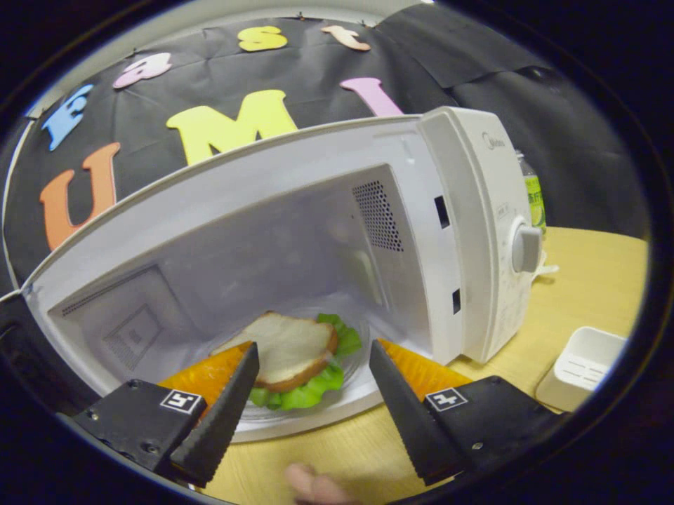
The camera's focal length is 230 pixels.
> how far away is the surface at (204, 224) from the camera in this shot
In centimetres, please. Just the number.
9.6
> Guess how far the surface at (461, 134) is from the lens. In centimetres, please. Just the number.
10.9
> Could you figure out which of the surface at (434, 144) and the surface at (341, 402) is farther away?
surface at (341, 402)
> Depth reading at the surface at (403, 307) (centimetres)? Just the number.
19.4
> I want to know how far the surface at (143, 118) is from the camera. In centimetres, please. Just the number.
34.7
